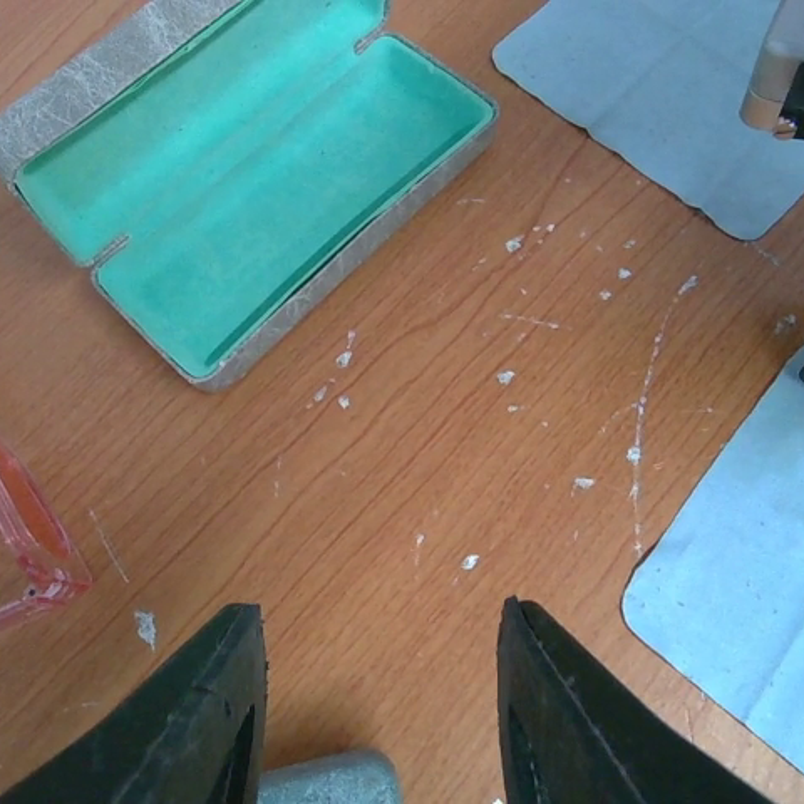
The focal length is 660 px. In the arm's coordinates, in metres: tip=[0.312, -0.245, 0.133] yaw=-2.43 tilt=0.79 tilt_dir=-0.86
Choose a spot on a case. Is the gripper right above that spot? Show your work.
Case: at (230, 151)
Where the gripper would land: (382, 645)
Offset right in the picture ≈ -0.057 m
Offset up in the picture ≈ 0.179 m
Picture right, in the arm's axes = (cos(yaw), sin(yaw)) = (cos(-2.43), sin(-2.43)) = (-0.757, -0.653)
Picture up, in the arm's axes = (-sin(yaw), cos(yaw)) = (0.653, -0.757)
Move = offset right * picture right + offset up * picture up = -0.057 * (-0.757, -0.653) + 0.179 * (0.653, -0.757) = (0.160, -0.098) m
Target = tip + move = (0.312, -0.245) + (0.160, -0.098) = (0.472, -0.343) m
Distance to move = sqrt(0.160^2 + (-0.098)^2) = 0.188 m
Lined up (within 0.02 m)? 0.188 >= 0.02, so no
